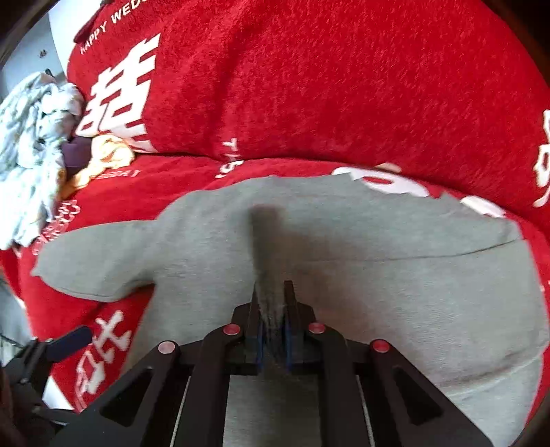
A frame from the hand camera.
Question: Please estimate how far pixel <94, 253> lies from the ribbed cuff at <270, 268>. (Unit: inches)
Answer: Approximately 10.3 in.

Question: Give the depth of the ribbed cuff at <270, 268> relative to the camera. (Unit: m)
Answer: I'd estimate 0.166 m.

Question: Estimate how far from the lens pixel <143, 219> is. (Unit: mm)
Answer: It's about 278 mm away.

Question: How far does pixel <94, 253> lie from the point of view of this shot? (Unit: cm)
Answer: Somewhere near 22.7 cm.

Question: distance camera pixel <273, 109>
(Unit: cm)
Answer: About 24.6 cm.

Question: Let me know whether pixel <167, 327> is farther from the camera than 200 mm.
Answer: No

